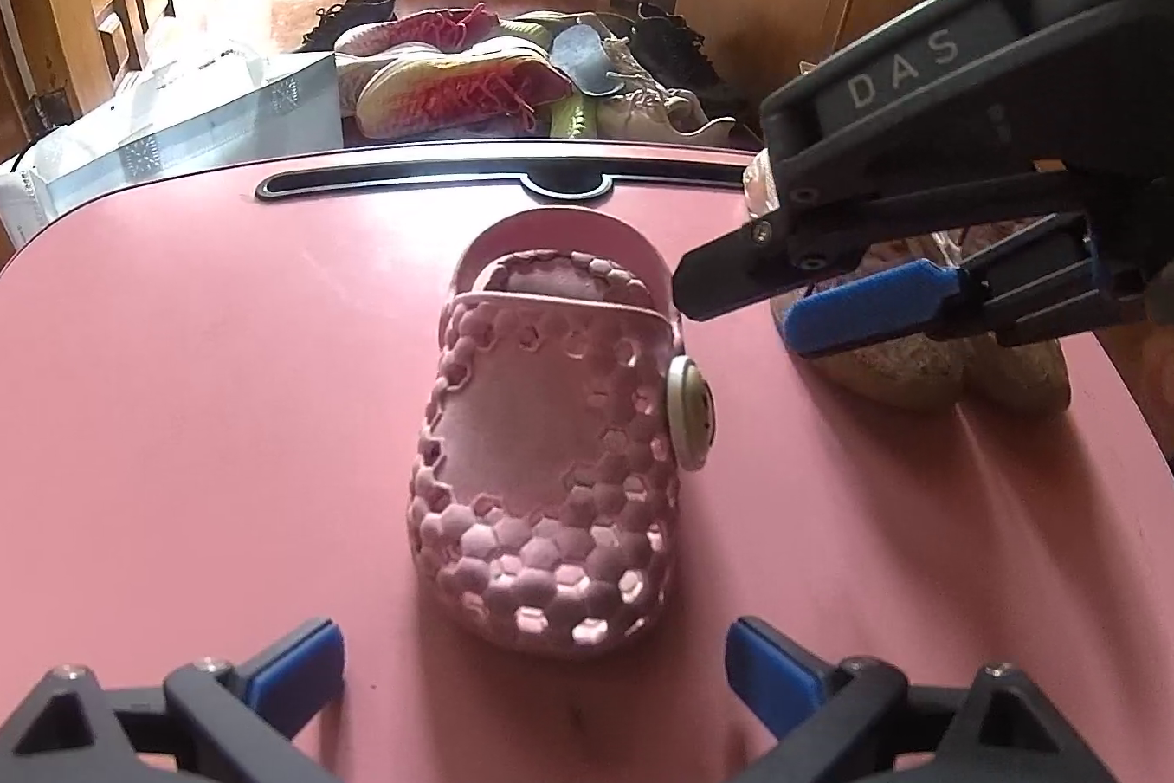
In camera coordinates, the white paper bag has a depth of 30.7 centimeters.
The span of the pink clog from edge to edge is 6.9 centimeters.
Of the tabletop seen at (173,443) and the pink clog, the lower depth value goes to the pink clog.
The Euclidean distance from the pink clog seen at (551,449) to the tabletop measures 13.0 centimeters.
